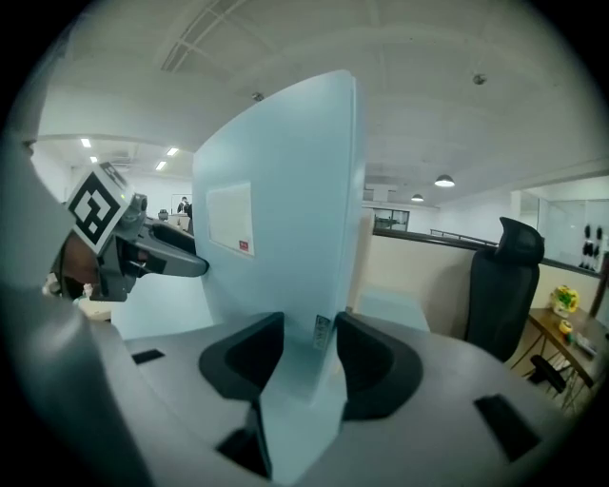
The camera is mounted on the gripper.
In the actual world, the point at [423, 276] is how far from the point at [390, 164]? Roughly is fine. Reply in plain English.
Looks like 5295 millimetres.

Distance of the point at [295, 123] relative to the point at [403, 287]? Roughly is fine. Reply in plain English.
The distance is about 725 millimetres.

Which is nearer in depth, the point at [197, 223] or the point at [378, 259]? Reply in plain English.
The point at [197, 223] sits closer.

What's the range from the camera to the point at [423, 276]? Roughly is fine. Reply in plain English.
Its depth is about 531 millimetres.

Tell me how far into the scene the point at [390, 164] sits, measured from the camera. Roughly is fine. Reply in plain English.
Close to 4333 millimetres.

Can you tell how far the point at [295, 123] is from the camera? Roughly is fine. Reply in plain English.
Depth: 82 millimetres.

